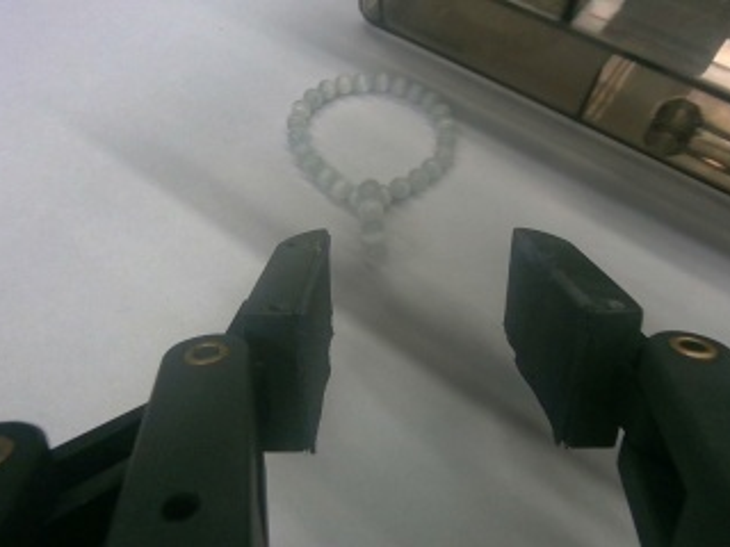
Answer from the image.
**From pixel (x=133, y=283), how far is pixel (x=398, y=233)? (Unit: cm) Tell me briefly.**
Straight line: 6.8 cm.

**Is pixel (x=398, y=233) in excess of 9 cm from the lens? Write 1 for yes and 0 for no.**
1

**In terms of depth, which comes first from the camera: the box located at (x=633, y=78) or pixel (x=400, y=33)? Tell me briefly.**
The box located at (x=633, y=78) is closest.

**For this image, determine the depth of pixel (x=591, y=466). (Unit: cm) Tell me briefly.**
10.4 cm or so.

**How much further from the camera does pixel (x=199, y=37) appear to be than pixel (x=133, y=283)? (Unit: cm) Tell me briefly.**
Pixel (x=199, y=37) is 4.1 cm farther back.

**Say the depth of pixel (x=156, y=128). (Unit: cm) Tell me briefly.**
Looks like 14.9 cm.

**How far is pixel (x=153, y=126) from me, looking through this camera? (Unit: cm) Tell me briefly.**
It's about 15.0 cm away.

